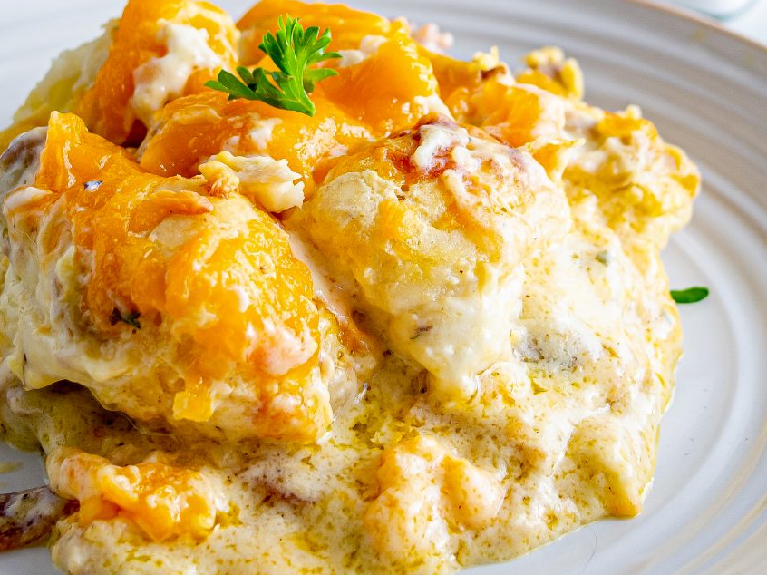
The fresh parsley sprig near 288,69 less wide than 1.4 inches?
yes
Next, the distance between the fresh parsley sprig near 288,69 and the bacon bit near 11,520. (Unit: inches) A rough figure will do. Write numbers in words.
three inches
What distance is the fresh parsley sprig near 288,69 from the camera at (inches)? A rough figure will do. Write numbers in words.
fifteen inches
